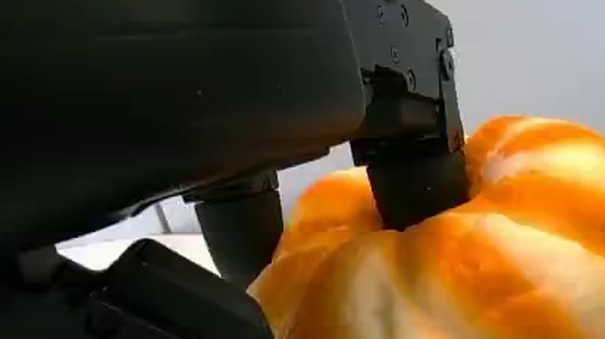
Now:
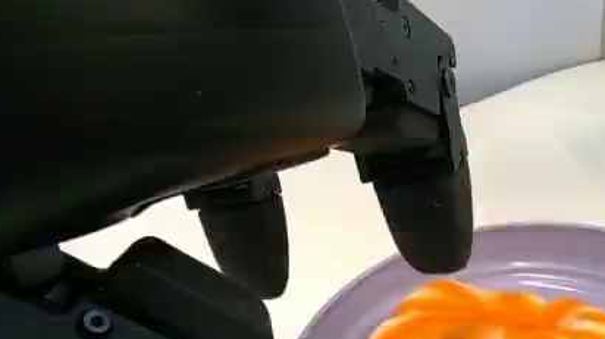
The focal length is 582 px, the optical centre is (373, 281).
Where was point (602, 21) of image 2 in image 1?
out of view
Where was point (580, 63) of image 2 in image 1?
out of view
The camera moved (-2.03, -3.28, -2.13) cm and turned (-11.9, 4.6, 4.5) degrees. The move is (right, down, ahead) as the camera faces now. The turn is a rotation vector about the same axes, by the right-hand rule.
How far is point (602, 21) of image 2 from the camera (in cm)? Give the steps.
In image 1: out of view, so can't triangulate
Depth by eye: about 44.7 cm
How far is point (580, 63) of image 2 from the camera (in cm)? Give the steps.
In image 1: out of view, so can't triangulate
Depth by eye: about 47.0 cm
